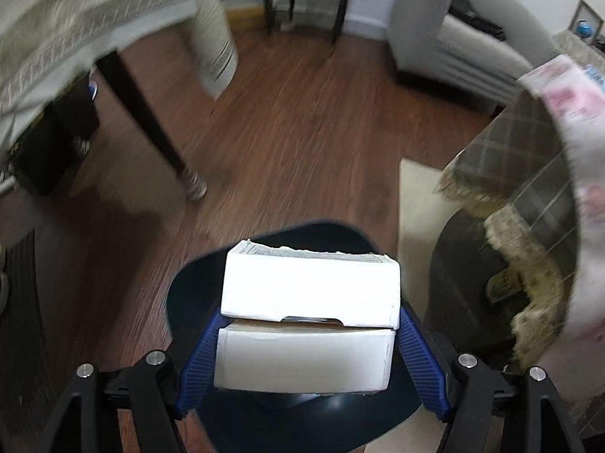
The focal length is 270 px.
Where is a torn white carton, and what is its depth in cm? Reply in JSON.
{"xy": [274, 284], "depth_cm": 10.7}
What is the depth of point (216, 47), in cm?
29.8
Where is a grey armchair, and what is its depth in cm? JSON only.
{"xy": [431, 45], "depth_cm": 73.2}
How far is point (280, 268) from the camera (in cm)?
10.9
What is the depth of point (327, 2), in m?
1.12
